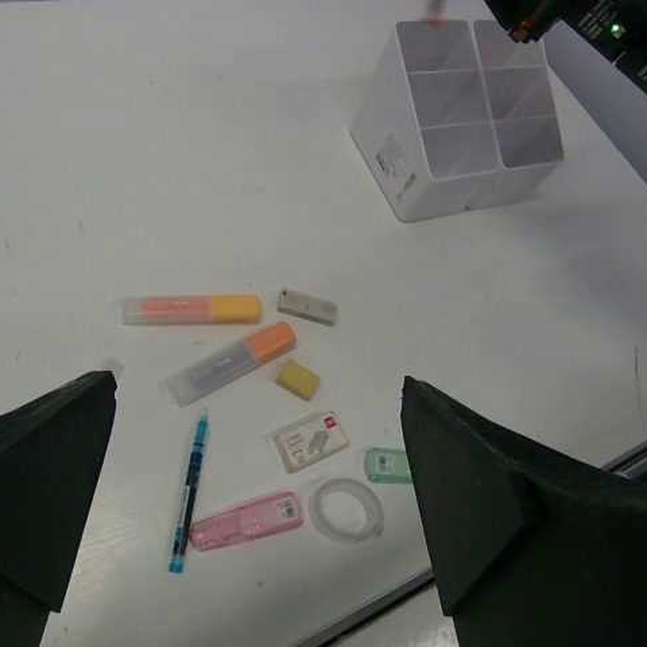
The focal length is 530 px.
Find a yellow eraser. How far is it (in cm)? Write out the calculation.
Position in the image: (298, 380)
Edge pixels: (282, 370), (316, 391)
Size in pixels = sqrt((316 - 282)**2 + (391 - 370)**2) = 40 px
True size ~ 3.3 cm
Distance from the camera = focal length * true size / size in pixels = 530 * 3.3 / 40 = 43.7 cm
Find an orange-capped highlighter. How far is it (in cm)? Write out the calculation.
Position in the image: (274, 340)
Edge pixels: (171, 394), (293, 330)
Size in pixels = sqrt((293 - 171)**2 + (394 - 330)**2) = 138 px
True size ~ 11.7 cm
Distance from the camera = focal length * true size / size in pixels = 530 * 11.7 / 138 = 44.9 cm
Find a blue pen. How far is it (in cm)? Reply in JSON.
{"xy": [182, 535], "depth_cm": 37.9}
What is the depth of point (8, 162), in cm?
48.7
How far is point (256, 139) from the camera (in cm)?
57.7
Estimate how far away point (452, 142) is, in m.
0.550
